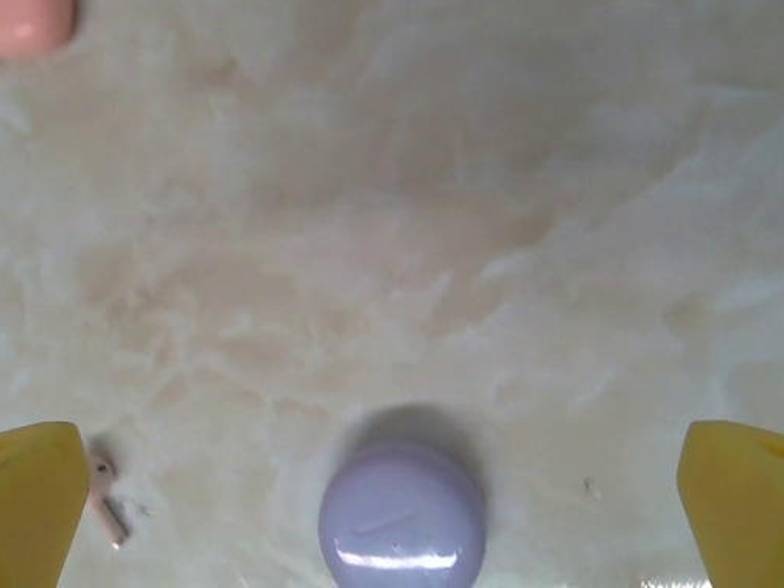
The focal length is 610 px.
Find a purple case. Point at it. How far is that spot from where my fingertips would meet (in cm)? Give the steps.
Where the fingertips would meet: pixel (384, 452), depth ≈ 9.3 cm
Purple case: pixel (400, 517), depth ≈ 17.2 cm
Forward = object depth - fingertip depth = 17.2 - 9.3 = 7.9 cm
Right of the fingertips ≈ 0.5 cm
Down from the fingertips ≈ 4.9 cm
Total distance = √(forward² + right² + down²) = √(7.9² + 0.5² + 4.9²) = 9.3 cm
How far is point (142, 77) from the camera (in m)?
0.220
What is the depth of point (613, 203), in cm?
18.5
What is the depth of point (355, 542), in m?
0.174
